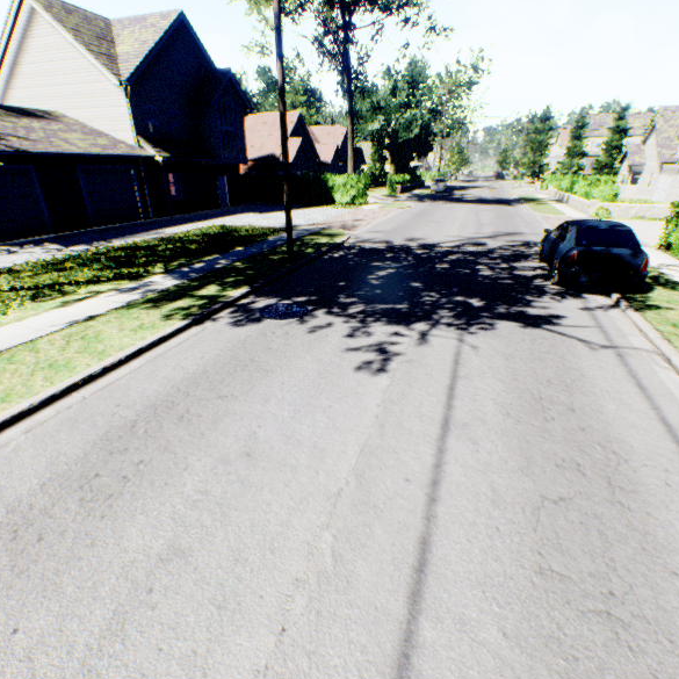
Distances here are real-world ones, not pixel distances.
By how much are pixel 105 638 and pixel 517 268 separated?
42.3 ft

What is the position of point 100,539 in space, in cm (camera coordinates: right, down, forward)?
(-214, 179, 333)

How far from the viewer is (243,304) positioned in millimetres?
8965

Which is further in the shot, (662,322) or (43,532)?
(662,322)

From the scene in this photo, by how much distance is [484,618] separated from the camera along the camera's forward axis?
275 centimetres

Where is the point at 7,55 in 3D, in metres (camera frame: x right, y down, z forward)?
(-19.12, -16.38, 21.50)

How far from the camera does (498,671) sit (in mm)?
2455

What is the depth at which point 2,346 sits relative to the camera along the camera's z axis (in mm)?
6628

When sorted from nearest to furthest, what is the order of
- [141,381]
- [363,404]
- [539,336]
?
[363,404], [141,381], [539,336]

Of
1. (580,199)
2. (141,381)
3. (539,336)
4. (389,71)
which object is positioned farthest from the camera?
(389,71)

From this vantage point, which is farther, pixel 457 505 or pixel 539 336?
pixel 539 336

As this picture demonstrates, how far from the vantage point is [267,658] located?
2516mm

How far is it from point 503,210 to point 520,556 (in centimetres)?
2945

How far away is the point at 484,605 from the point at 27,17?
31597 mm

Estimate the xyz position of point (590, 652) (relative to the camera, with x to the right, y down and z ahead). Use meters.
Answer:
(1.73, 2.16, 2.55)

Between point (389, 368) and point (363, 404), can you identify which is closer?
point (363, 404)

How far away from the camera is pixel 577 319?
8.13 meters

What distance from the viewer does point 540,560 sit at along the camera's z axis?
3152mm

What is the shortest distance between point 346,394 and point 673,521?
3.74m

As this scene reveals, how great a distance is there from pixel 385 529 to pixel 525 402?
3.01 m

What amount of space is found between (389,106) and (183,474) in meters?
52.4

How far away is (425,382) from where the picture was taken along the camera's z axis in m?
5.74

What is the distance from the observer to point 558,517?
354 centimetres
